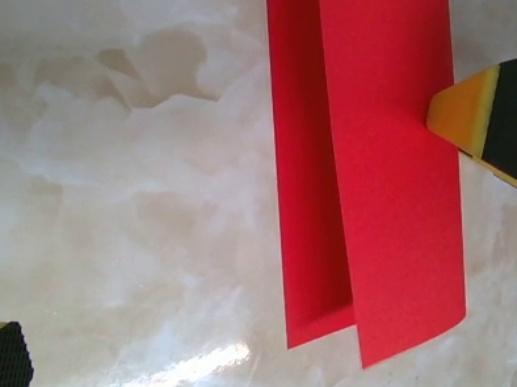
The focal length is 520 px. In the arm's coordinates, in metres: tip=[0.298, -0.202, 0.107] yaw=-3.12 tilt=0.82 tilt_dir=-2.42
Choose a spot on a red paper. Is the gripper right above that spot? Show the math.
Red paper: pixel (369, 202)
Where the gripper would land: (94, 277)
Error right in the image ≈ 0.101 m
Error up in the image ≈ 0.023 m
Image right, in the arm's axes = (cos(yaw), sin(yaw)) = (cos(-3.12), sin(-3.12)) = (-1.000, -0.022)
Image up, in the arm's axes = (-sin(yaw), cos(yaw)) = (0.022, -1.000)
Move = error right · image right + error up · image up = 0.101 · (-1.000, -0.022) + 0.023 · (0.022, -1.000) = (-0.100, -0.025) m
Target = tip + move = (0.298, -0.202) + (-0.100, -0.025) = (0.198, -0.227) m
Length of the move = √((-0.100)² + (-0.025)²) = 0.103 m
Lined up (within 0.02 m)? 0.103 ≥ 0.02, so no
